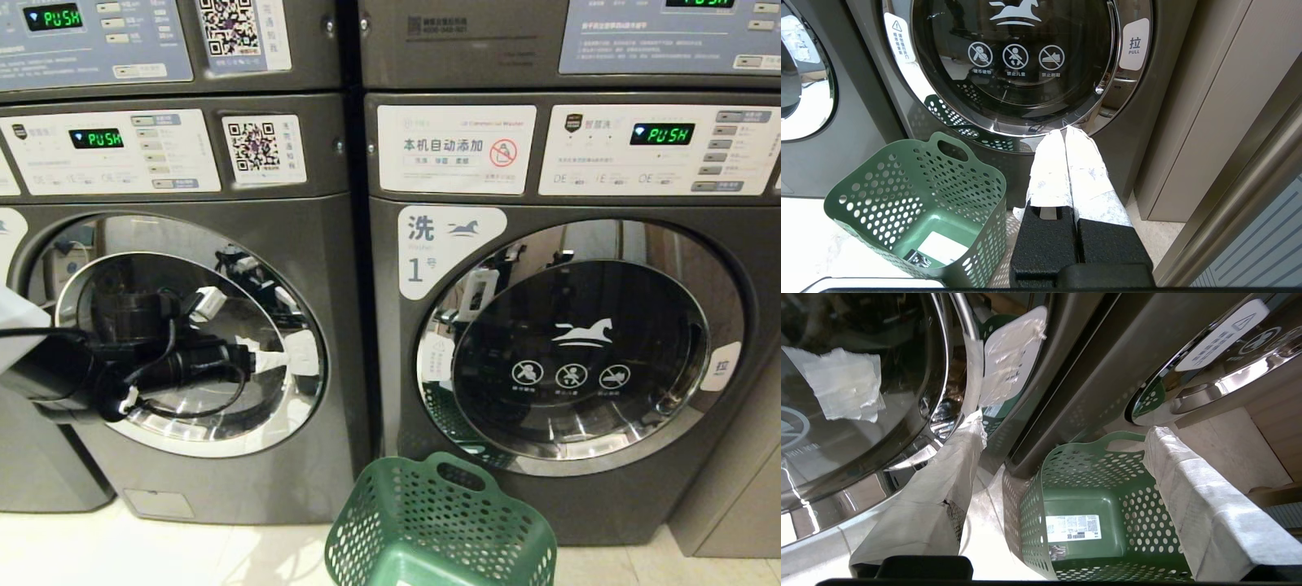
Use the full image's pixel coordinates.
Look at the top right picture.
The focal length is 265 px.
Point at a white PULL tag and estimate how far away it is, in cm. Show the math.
Pixel: (1135, 43)
Edge pixels: (1131, 70), (1138, 20)
Span in the image = √((1138 - 1131)² + (70 - 20)²) = 50 px
Actual span ≈ 9.5 cm
Depth = focal length × actual span / span in the image = 265 × 9.5 / 50 = 50.4 cm
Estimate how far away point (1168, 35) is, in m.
0.502
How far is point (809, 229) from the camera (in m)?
0.891
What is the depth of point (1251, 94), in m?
0.540
